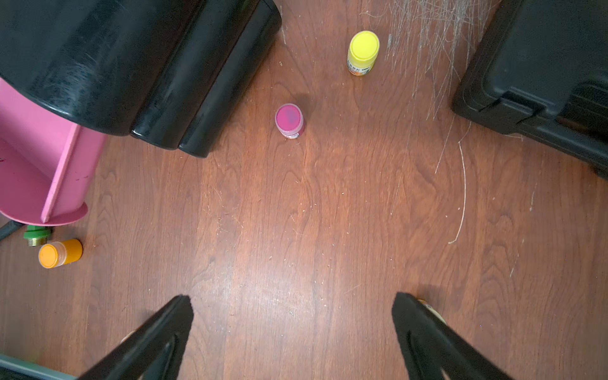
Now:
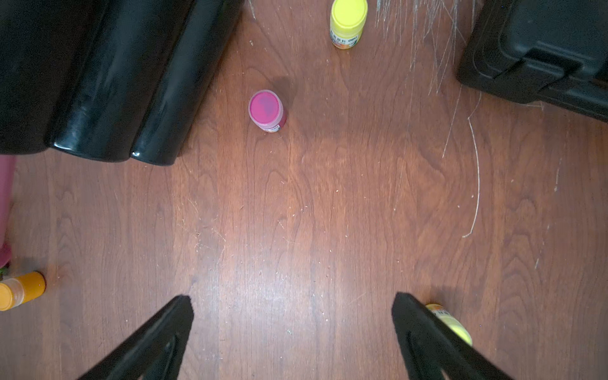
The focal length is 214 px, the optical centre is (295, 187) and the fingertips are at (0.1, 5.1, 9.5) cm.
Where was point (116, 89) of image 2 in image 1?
[178, 95]
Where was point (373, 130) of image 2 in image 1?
[377, 145]
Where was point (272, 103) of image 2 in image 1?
[295, 115]
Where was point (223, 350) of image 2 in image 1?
[231, 324]
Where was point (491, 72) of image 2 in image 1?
[477, 107]
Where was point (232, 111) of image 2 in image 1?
[259, 118]
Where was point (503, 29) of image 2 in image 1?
[485, 74]
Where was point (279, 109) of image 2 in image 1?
[300, 120]
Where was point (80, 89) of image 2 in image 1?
[157, 92]
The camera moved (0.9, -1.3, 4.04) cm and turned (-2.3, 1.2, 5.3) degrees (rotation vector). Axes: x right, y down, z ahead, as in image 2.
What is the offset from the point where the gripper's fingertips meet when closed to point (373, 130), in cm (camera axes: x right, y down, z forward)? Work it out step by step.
Match in image 1: (377, 145)
Lens distortion: small
Corrected for the turn = (377, 145) rotated by (2.3, -1.2, -5.3) degrees = (368, 129)
Parallax in x = 368 − 373 = -5 px, too small to triangulate
Depth ≈ 22.7 cm
Right of the camera ≈ 8.4 cm
Down from the camera ≈ -5.6 cm
From the fingertips = (right, down, depth) − fingertips = (8.4, -5.6, 22.7) − (0.1, 5.1, 9.5) = (8.3, -10.7, 13.2) cm
Is that point where the fingertips would close? no
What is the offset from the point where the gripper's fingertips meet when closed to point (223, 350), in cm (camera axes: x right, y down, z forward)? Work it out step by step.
Match in image 1: (231, 324)
Lens distortion: small
Corrected for the turn = (231, 324) rotated by (2.3, -1.2, -5.3) degrees = (240, 318)
Parallax in y = 318 − 350 = -32 px
Pixels from centre = 318 − 187 = 131 px
Depth = (focal length × move down − pixels from centre × move ahead) / parallax = (214 × (-1.3) − 131 × 4.04) / (-32) = (-278.2 − 529.24) / (-32) = -807.44 / (-32) = 25.2 cm
Right of the camera ≈ -8.5 cm
Down from the camera ≈ 17.9 cm
From the fingertips = (right, down, depth) − fingertips = (-8.5, 17.9, 25.2) − (0.1, 5.1, 9.5) = (-8.6, 12.8, 15.7) cm
Is that point where the fingertips would close? no
